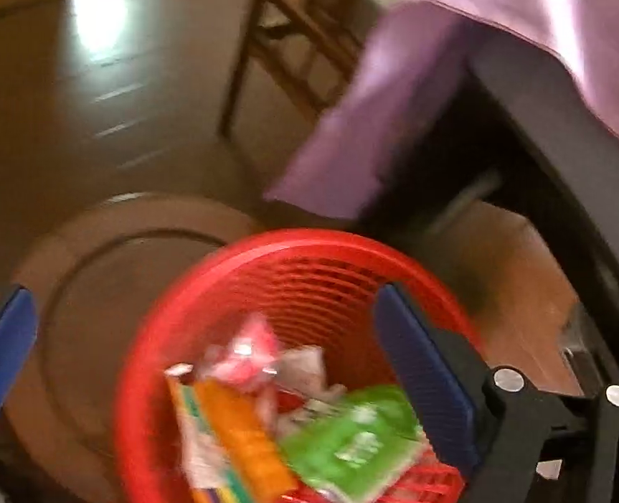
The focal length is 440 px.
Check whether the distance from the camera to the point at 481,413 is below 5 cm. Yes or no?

no

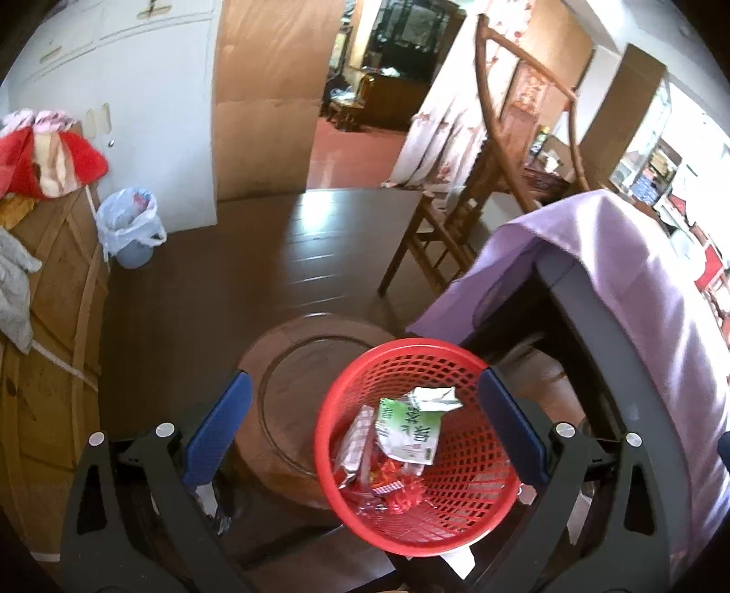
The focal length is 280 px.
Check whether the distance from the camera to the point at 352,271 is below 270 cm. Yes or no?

yes

